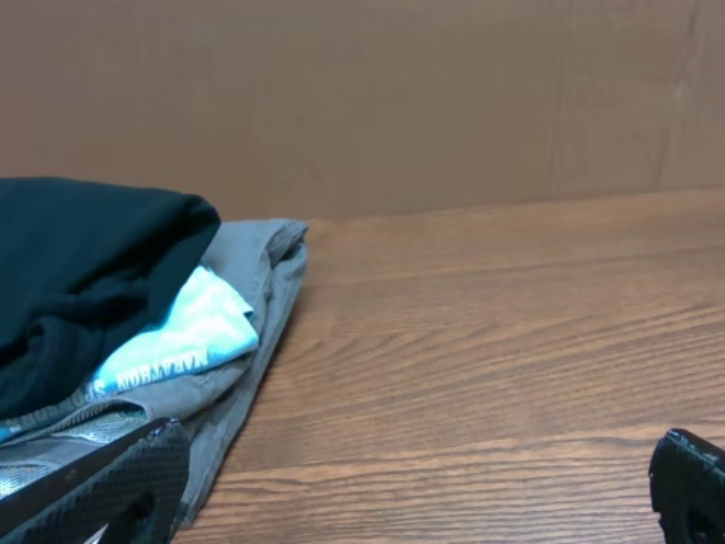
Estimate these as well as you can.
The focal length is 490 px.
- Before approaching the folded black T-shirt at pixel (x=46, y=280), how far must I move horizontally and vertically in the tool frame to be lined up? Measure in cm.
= left by 20.6, down by 4.7
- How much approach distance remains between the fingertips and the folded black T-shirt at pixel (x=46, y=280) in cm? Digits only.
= 16.4
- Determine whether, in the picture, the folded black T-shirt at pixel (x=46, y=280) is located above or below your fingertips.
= above
